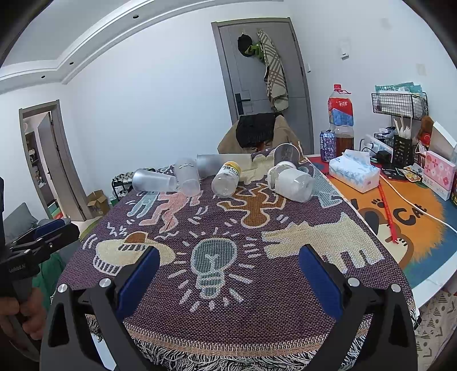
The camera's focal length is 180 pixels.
1. Moving the can located at (327,138) toward the white bottle located at (224,184): is that a move to the left or to the right in this view?
left
2. Does the white bottle located at (224,184) come in narrower than 0.029 m? True or false?
false
